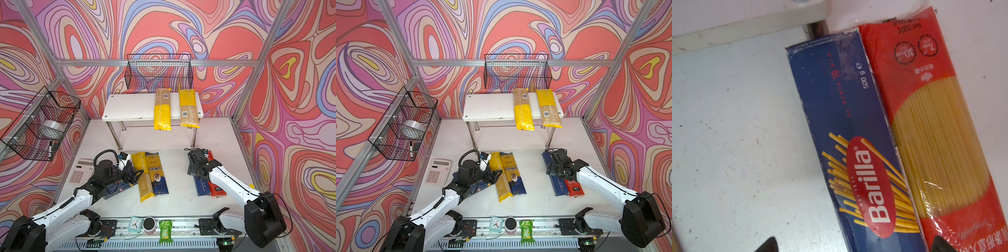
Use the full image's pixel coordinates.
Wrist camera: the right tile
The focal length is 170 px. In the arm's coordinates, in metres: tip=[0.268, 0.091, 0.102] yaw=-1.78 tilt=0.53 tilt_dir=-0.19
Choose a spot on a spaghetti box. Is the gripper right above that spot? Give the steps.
Spaghetti box: at (842, 101)
Spot straight below the gripper: (851, 213)
Error right in the image: about -0.007 m
Error up in the image: about 0.092 m
Image right, in the arm's axes = (cos(yaw), sin(yaw)) = (cos(-1.78), sin(-1.78)) = (-0.208, -0.978)
Image up, in the arm's axes = (-sin(yaw), cos(yaw)) = (0.978, -0.208)
Move = error right * image right + error up * image up = -0.007 * (-0.208, -0.978) + 0.092 * (0.978, -0.208) = (0.091, -0.012) m
New position = tip + move = (0.268, 0.091) + (0.091, -0.012) = (0.359, 0.079) m
Length of the move = sqrt(0.091^2 + (-0.012)^2) = 0.092 m
Lined up (within 0.02 m)? 0.092 >= 0.02, so no
